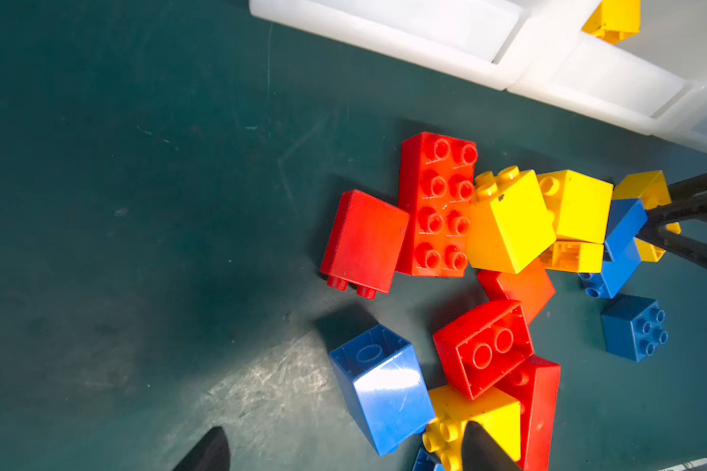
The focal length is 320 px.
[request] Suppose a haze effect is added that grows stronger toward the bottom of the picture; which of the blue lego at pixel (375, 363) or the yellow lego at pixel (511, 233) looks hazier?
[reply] the blue lego
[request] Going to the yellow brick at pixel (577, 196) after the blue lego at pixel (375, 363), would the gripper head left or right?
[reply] right
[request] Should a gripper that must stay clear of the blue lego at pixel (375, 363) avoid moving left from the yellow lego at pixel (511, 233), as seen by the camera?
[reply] yes
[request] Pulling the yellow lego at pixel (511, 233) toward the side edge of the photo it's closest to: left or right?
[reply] right
